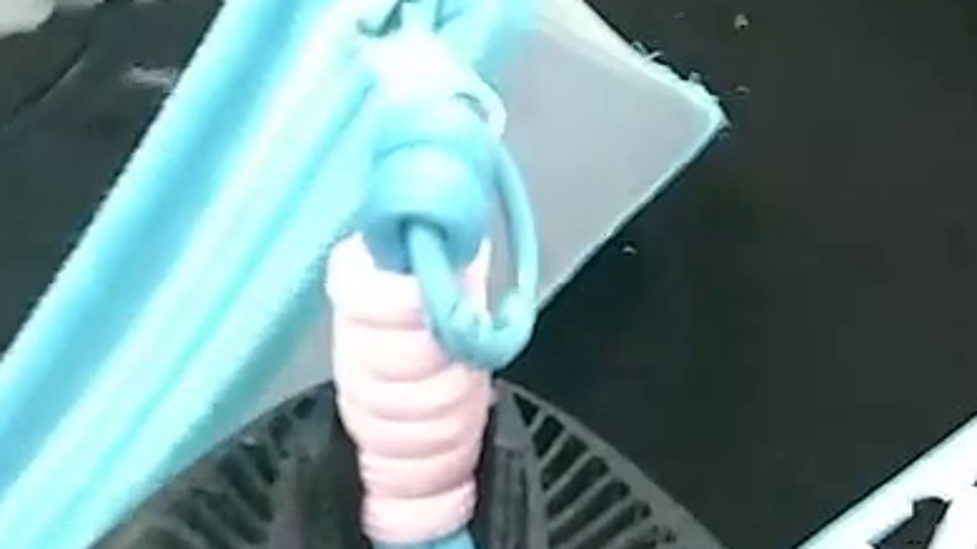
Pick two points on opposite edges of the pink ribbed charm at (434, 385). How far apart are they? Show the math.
Actual size ≈ 1.6 cm
Endpoints: (337, 394), (490, 381)
Size in the image = √((490 − 337)² + (394 − 381)²) = 154 px
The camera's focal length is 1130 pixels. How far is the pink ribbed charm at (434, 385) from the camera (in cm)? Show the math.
Depth = focal length × actual size ÷ size in the image = 1130 × 1.6 ÷ 154 = 11.7 cm
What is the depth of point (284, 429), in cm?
11.7
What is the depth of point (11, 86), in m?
0.322
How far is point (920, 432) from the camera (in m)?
0.352
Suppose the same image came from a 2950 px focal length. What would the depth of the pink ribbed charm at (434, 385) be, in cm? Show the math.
Depth = focal length × actual size ÷ size in the image = 2950 × 1.6 ÷ 154 = 30.6 cm
